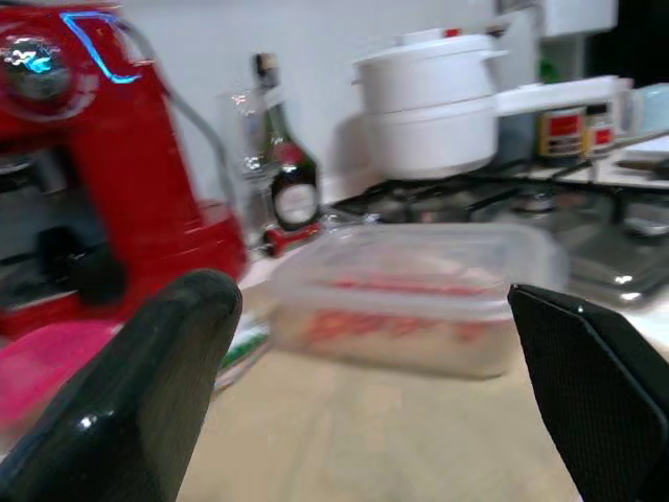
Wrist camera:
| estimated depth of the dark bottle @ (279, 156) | 554 mm |
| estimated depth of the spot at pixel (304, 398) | 259 mm |
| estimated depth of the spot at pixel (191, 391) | 75 mm |
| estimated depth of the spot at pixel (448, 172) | 564 mm |
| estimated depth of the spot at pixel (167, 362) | 63 mm |
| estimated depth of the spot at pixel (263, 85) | 537 mm |
